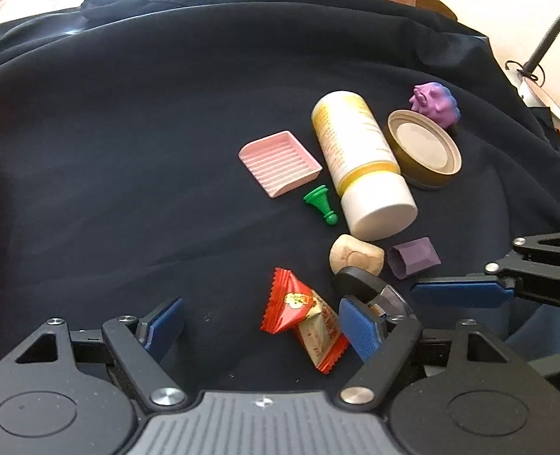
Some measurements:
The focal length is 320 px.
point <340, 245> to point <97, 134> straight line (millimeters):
186
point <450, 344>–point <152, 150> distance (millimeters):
205
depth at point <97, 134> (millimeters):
203
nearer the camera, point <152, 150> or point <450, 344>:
point <450, 344>
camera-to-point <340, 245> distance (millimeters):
176
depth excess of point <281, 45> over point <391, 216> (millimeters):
96
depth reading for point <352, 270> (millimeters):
162
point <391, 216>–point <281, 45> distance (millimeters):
204
